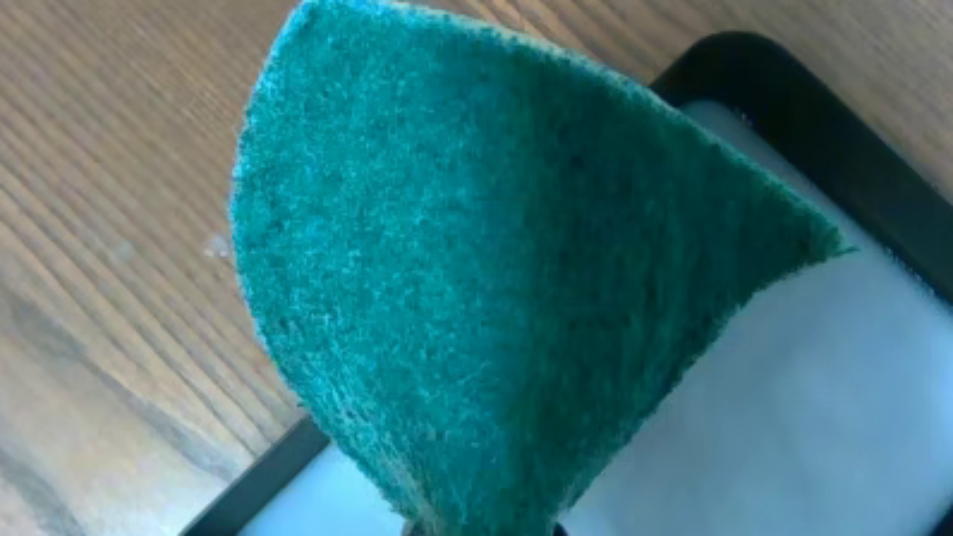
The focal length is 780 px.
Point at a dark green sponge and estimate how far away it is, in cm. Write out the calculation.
Position in the image: (511, 238)
Opposite edges: (308, 408), (618, 75)
Span in the image = sqrt((618 - 308)^2 + (408 - 75)^2) = 455 px
Physical span ≈ 5.0 cm
Distance = focal length * physical span / span in the image = 780 * 5.0 / 455 = 8.6 cm
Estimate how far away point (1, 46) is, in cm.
28.6
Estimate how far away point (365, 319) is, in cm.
8.1
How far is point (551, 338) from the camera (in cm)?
8.0
